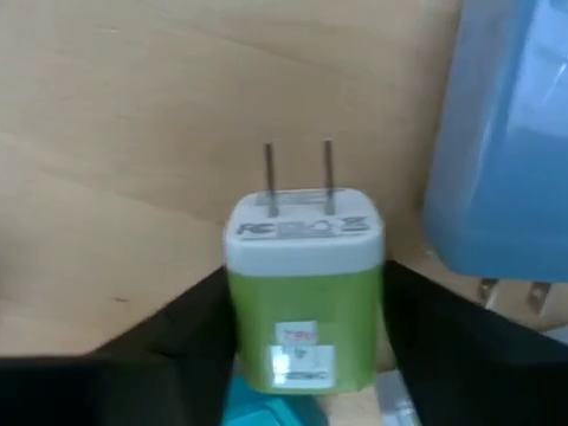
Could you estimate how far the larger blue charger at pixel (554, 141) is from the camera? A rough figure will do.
Depth: 0.07 m.
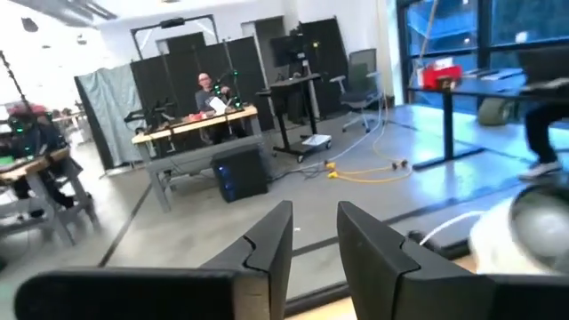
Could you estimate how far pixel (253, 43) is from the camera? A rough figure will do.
Depth: 4.03 m.
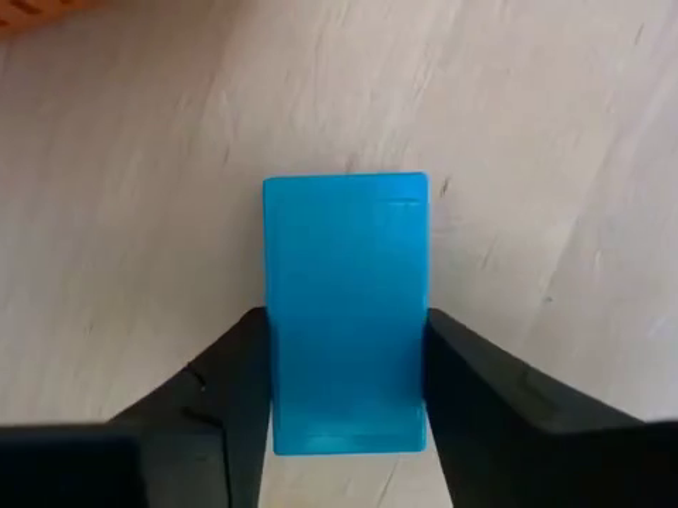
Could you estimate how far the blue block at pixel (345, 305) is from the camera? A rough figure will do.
Depth: 0.10 m.
